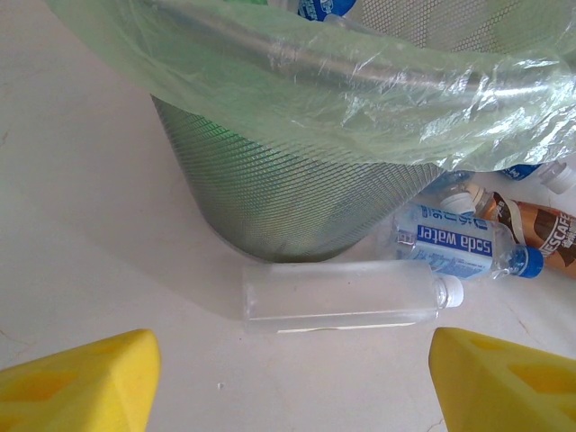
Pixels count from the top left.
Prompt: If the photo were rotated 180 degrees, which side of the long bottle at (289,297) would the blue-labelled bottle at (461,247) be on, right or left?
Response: Left

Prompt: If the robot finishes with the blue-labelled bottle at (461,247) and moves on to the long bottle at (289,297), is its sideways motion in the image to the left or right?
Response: Left

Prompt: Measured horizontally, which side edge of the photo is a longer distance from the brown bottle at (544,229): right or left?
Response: Left

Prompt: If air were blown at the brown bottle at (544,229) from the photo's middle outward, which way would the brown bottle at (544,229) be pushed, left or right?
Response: Right

